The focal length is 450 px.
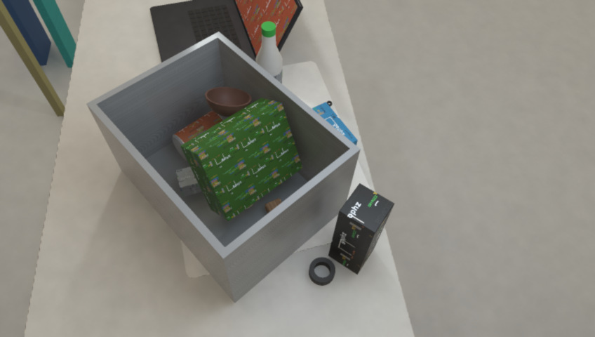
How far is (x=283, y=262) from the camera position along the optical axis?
900 millimetres

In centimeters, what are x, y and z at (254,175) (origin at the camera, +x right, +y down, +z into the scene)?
(-8.3, 1.4, 86.7)

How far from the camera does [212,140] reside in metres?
0.807

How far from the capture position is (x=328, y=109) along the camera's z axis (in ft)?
3.391

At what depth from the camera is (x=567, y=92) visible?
2393 mm

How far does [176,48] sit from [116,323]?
0.711m

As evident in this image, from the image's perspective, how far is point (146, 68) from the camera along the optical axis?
1176mm

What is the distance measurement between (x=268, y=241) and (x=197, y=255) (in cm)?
17.9

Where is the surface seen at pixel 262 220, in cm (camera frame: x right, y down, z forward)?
(-5.4, 8.1, 70.3)

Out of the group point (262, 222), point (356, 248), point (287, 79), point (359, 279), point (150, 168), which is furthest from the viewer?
point (287, 79)

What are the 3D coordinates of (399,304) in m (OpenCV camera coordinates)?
(0.195, 0.259, 0.863)

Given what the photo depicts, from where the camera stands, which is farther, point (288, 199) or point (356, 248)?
point (356, 248)

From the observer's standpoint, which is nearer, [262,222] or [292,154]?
[262,222]

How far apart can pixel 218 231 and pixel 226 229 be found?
0.057 ft

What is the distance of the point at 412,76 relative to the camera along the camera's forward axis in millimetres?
2414

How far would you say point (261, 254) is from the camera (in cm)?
77.6

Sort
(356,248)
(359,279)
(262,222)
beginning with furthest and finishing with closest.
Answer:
(359,279) → (356,248) → (262,222)

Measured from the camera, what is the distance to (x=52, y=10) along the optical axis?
212.7 centimetres

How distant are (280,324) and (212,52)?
1.843 ft

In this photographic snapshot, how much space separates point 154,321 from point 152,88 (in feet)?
1.451

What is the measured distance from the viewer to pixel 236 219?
0.943 meters

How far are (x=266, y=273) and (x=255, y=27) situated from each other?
662 millimetres
